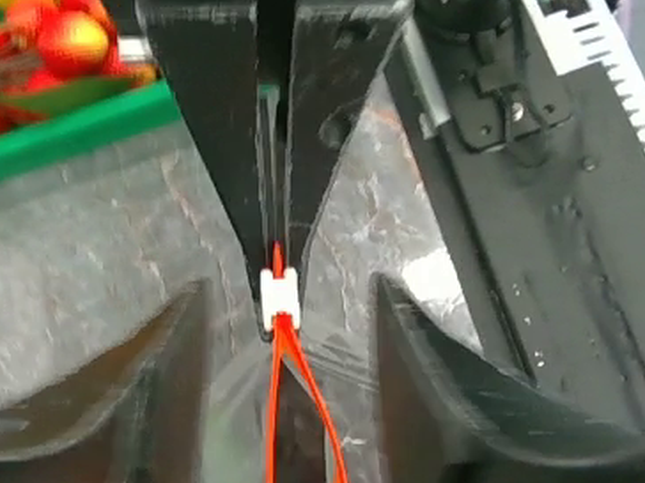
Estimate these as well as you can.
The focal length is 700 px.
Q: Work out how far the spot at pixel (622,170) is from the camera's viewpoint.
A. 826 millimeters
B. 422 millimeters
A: B.
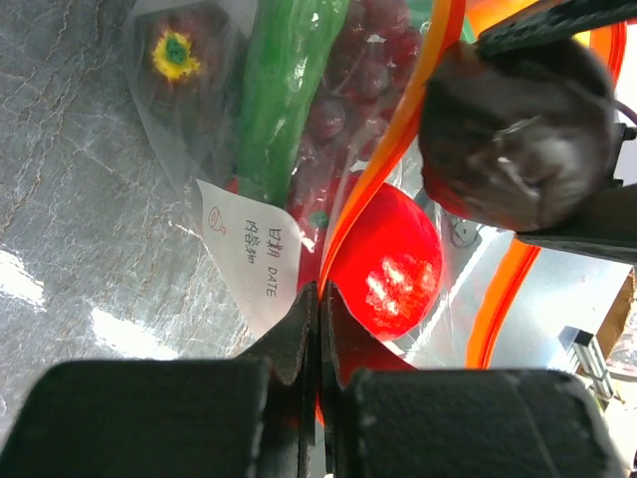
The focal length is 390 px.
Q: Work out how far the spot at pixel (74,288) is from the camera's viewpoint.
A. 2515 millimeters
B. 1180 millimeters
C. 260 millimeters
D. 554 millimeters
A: C.
